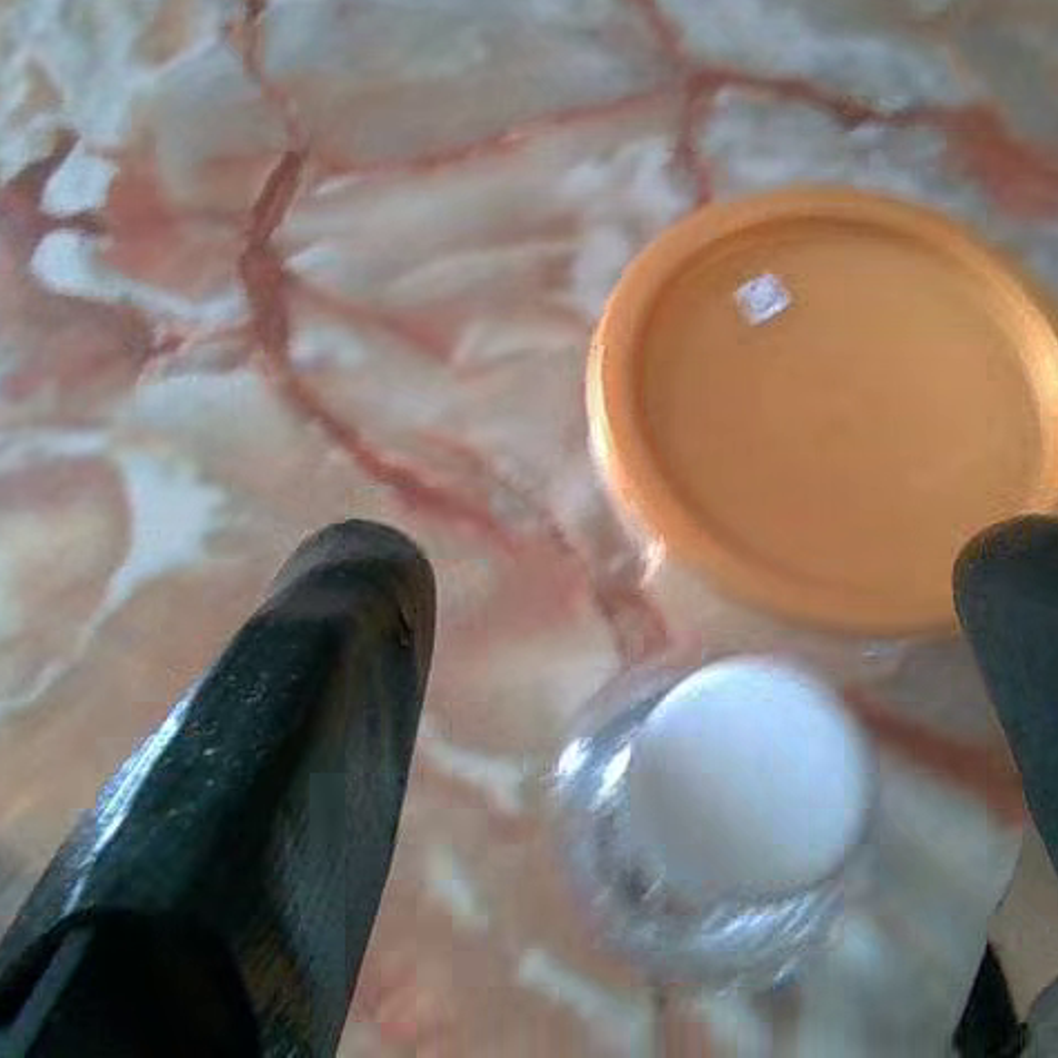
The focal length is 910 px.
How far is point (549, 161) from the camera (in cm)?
32.9
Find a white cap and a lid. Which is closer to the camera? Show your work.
White cap: at (751, 774), depth ≈ 10.3 cm
Lid: at (836, 388), depth ≈ 23.0 cm
Depths: 10.3 < 23.0
Closer: white cap
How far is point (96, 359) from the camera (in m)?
0.285
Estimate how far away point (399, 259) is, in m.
0.306
